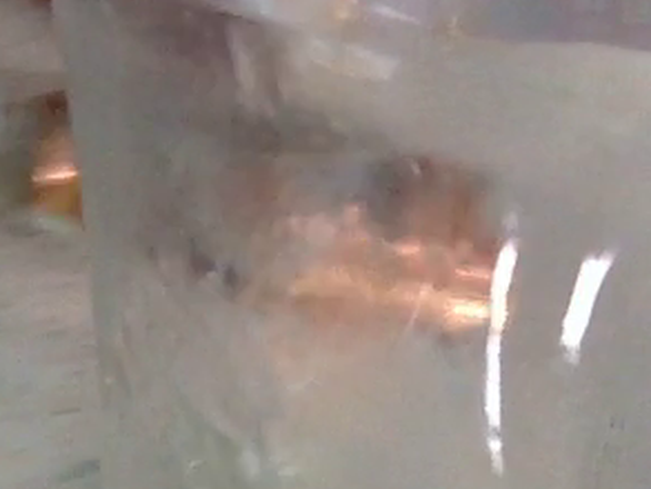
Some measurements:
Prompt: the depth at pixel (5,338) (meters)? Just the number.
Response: 0.223

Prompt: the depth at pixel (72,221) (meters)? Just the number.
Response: 0.214

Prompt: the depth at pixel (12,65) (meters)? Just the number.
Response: 0.245

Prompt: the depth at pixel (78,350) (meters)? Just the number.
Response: 0.233

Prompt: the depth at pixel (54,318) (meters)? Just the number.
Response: 0.232

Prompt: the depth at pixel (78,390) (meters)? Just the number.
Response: 0.230

